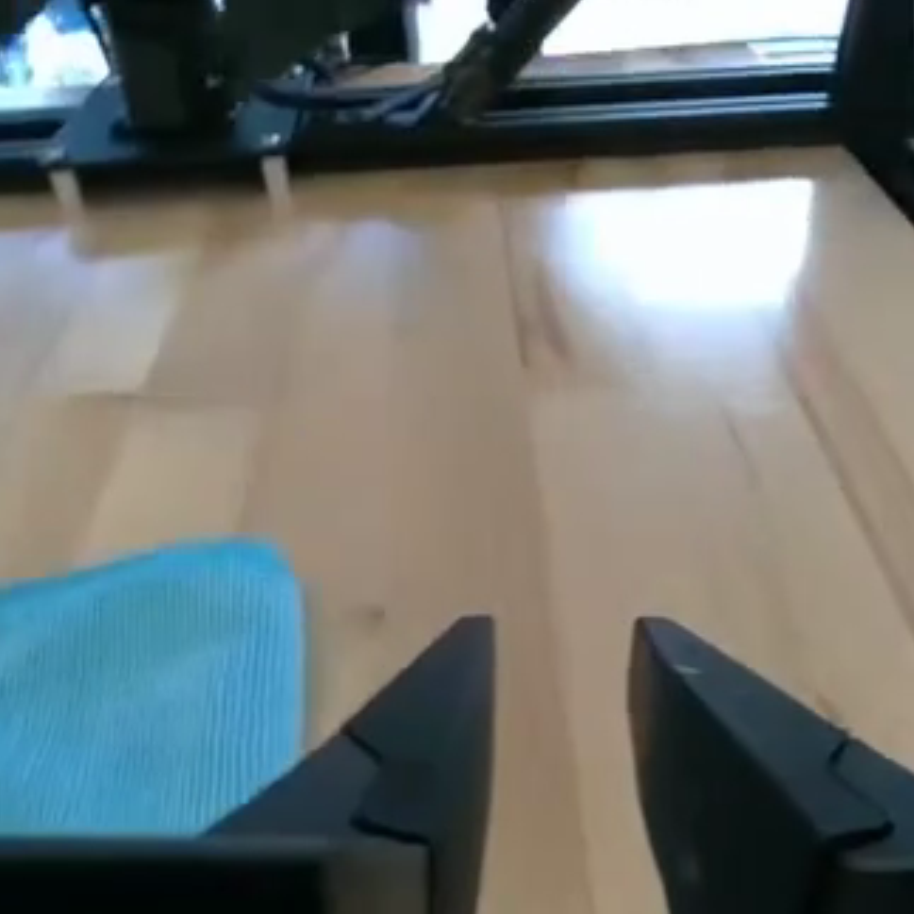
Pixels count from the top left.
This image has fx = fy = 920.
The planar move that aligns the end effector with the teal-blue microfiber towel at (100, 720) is 107 mm left and 73 mm down.
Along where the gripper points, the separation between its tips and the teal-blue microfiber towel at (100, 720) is 100 mm.
